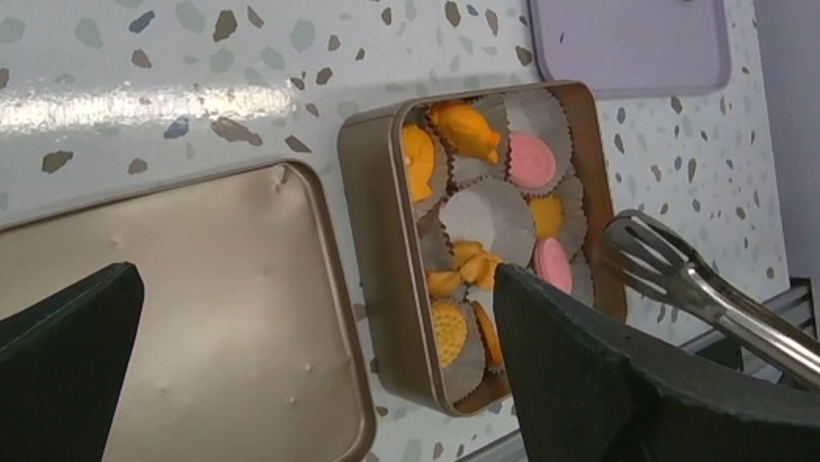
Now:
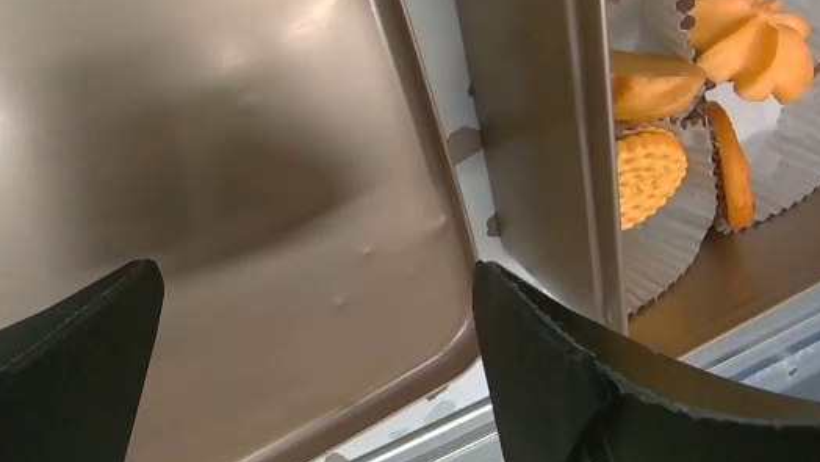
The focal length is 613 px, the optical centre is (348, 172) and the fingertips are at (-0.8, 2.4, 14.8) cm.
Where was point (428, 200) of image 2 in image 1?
[340, 345]
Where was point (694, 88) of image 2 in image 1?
[458, 279]
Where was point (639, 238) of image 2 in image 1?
[450, 374]
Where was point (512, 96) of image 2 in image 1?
[375, 292]
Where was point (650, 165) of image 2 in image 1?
[448, 322]
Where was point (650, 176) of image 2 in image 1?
[449, 330]
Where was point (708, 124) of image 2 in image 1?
[472, 306]
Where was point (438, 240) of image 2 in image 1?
[345, 369]
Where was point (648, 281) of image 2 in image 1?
[457, 393]
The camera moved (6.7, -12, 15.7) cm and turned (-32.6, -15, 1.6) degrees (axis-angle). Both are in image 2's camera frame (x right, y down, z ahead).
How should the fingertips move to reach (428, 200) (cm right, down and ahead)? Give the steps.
In image 1: (340, 345)
Lens distortion: small
Without the rotation = (340, 345) rotated by (32.6, 15, -1.6) degrees = (509, -18)
Disparity in y = -18 - 200 = -218 px
Pixels from centre = -18 - 172 = -190 px
Depth = (focal length * move down - pixels from centre * move ahead) / disparity = (613 * (-12) - (-190) * 15.7) / (-218) = (-7356 - (-2983)) / (-218) = -4373 / (-218) = 20.1 cm
Right of the camera = (x - centre x) * depth / focal length = (428 - 348) * 20.1 / 613 = 2.6 cm
Down from the camera = (y - centre y) * depth / focal length = (200 - 172) * 20.1 / 613 = 0.9 cm
From the fingertips = (right, down, depth) - fingertips = (2.6, 0.9, 20.1) - (-0.8, 2.4, 14.8) = (3.4, -1.5, 5.3) cm
Between the fingers? no
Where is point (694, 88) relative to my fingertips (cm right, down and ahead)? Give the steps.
In image 1: (458, 279)
Lens distortion: small
Without the rotation = (458, 279) rotated by (32.6, 15, -1.6) degrees = (654, -100)
Disparity in y = -100 - 88 = -188 px
Pixels from centre = -100 - 172 = -272 px
Depth = (focal length * move down - pixels from centre * move ahead) / disparity = (613 * (-12) - (-272) * 15.7) / (-188) = (-7356 - (-4270.4)) / (-188) = -3085.6 / (-188) = 16.4 cm
Right of the camera ~ 9.4 cm
Down from the camera ~ -2.3 cm
From the fingertips = (right, down, depth) - fingertips = (9.4, -2.3, 16.4) - (-0.8, 2.4, 14.8) = (10.2, -4.7, 1.6) cm
Between the fingers? no
